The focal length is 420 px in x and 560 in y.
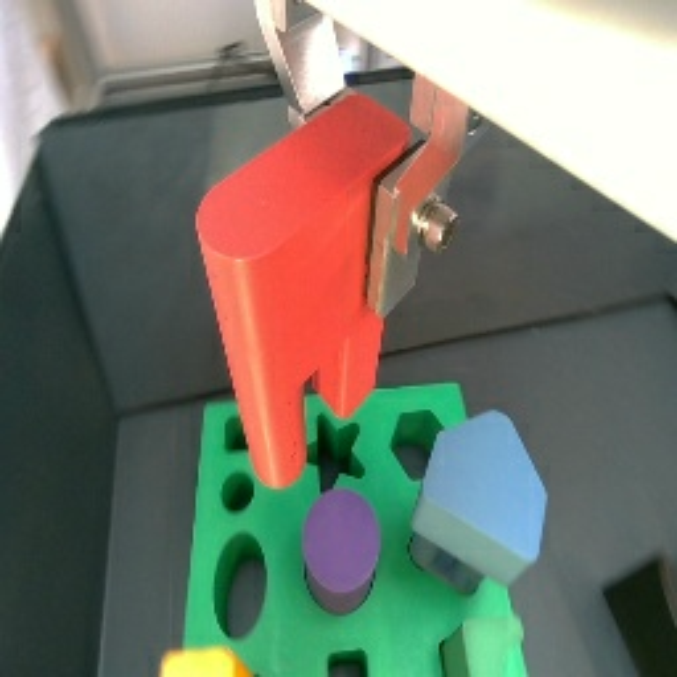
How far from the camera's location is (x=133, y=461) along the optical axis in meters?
0.395

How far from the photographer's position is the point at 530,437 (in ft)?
1.344

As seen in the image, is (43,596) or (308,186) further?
(43,596)

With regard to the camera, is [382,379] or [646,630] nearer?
[646,630]

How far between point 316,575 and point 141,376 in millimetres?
253

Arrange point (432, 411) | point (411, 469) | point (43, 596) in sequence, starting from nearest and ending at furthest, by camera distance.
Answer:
point (43, 596) < point (432, 411) < point (411, 469)

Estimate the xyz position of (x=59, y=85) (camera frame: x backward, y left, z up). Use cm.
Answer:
(-65.0, 43.0, 30.4)

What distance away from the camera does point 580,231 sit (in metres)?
0.459

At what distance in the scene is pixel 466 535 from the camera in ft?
0.743

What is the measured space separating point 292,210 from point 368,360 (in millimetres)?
83

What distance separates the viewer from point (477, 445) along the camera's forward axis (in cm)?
23.9

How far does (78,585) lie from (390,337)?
0.324 meters

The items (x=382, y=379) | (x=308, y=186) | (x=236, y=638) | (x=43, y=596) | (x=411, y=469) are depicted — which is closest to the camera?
(x=308, y=186)

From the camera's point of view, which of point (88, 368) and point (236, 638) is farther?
point (88, 368)

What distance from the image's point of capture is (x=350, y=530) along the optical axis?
26.7 cm

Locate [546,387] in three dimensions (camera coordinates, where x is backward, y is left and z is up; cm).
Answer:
(-43.7, -22.8, -3.7)

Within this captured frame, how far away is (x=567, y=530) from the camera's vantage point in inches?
14.45

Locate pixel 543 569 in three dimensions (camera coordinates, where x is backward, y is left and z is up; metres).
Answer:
(-0.351, -0.182, -0.147)

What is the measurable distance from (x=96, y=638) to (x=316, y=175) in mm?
345

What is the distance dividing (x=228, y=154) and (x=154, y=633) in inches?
12.52

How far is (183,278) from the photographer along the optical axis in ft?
1.327

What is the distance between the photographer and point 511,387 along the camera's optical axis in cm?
43.6

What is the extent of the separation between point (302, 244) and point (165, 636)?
0.317 metres
